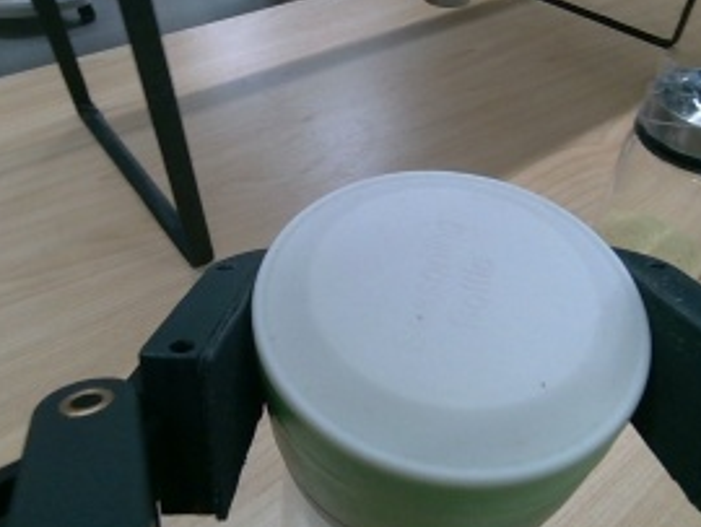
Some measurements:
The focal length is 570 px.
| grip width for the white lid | 6 centimeters |
